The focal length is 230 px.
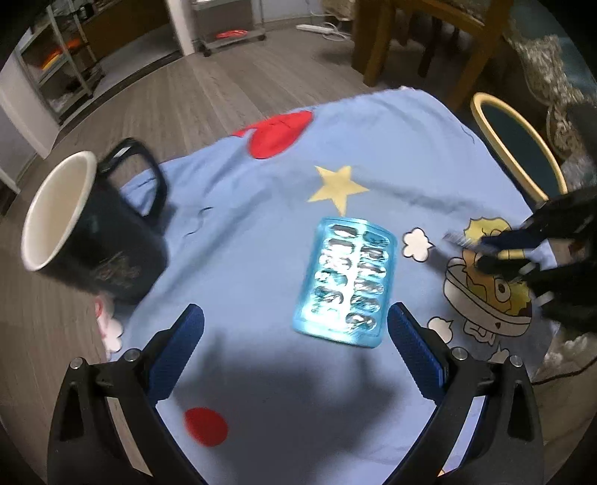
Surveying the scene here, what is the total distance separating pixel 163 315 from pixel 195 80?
3.163 feet

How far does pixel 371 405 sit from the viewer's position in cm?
13.4

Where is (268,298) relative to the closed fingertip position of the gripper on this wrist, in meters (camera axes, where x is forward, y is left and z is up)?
(0.034, 0.020, -0.005)

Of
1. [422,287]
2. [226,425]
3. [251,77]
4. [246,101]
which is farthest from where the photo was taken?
[251,77]

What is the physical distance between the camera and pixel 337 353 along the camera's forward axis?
0.149m

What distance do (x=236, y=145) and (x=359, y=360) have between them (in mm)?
215

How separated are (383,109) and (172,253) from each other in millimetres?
287

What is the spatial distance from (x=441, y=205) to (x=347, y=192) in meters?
0.099

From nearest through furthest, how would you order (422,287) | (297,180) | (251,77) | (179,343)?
(179,343)
(422,287)
(297,180)
(251,77)

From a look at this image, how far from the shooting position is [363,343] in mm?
146

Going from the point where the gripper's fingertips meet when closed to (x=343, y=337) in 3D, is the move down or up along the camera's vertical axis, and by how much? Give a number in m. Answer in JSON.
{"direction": "down", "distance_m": 0.030}

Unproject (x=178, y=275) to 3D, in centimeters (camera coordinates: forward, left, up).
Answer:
(16.3, 9.2, -2.5)

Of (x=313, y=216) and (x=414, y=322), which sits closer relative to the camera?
(x=414, y=322)

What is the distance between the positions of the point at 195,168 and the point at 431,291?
0.783ft

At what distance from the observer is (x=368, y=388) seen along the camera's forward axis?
0.457 ft

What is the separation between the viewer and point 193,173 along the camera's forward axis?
19.3 cm

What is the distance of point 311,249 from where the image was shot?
0.178 m

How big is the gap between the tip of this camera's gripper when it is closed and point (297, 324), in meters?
0.032

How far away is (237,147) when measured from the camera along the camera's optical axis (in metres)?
0.202

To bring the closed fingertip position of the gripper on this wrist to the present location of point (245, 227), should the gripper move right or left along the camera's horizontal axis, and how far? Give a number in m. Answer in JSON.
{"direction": "left", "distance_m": 0.040}

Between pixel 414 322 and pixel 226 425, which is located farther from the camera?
pixel 226 425

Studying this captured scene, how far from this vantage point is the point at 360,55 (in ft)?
2.023

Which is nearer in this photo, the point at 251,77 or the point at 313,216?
the point at 313,216

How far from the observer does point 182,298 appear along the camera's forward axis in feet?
0.525

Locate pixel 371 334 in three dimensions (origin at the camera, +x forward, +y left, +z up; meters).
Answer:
(0.148, -0.054, -0.064)

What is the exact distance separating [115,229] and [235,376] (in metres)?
0.128

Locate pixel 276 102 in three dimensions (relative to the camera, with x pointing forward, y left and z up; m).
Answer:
(0.602, 0.059, 0.431)
